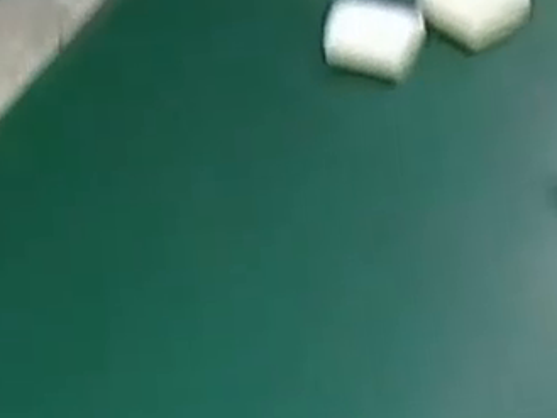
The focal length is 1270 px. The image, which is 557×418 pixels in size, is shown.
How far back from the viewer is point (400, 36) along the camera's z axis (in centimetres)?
55.8

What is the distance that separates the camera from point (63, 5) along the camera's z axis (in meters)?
0.604

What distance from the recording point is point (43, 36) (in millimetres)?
584

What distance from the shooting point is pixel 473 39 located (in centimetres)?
57.9

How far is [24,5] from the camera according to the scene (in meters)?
0.603
